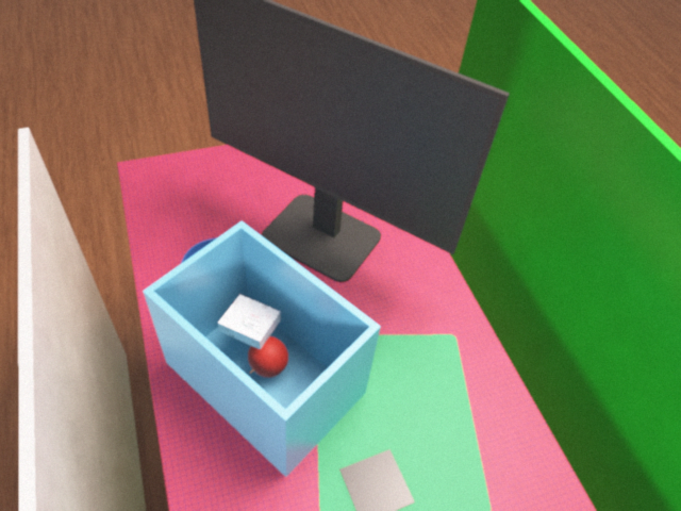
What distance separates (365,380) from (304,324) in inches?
5.61

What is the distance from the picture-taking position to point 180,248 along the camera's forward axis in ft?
4.005

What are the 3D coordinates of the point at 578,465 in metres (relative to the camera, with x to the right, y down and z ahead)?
(0.553, 0.489, 1.368)

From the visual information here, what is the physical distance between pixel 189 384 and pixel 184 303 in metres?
0.157

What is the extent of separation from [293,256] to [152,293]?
0.386 meters

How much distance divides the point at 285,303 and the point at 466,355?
35.7cm

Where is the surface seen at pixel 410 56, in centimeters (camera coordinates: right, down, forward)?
(10.1, -28.7, 85.1)

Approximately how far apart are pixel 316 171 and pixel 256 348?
1.165ft

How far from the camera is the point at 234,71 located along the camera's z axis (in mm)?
1066

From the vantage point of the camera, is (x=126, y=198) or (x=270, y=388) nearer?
(x=270, y=388)

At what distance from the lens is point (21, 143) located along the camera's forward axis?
121.2 centimetres

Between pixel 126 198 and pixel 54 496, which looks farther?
pixel 126 198

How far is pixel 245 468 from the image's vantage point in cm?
94.6

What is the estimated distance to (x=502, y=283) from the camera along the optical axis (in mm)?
1524

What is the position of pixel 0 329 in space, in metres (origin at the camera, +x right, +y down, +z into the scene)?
(-1.167, 0.254, 2.018)

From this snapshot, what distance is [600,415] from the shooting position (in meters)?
1.249

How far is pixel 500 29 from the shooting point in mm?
1300

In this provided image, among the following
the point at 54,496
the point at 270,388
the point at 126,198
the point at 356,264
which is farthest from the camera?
the point at 126,198

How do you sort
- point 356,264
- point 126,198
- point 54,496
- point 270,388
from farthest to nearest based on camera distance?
point 126,198, point 356,264, point 270,388, point 54,496

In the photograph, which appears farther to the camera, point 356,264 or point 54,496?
point 356,264

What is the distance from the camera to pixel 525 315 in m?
1.453

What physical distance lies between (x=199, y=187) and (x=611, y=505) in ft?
3.761

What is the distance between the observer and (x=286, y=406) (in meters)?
1.014
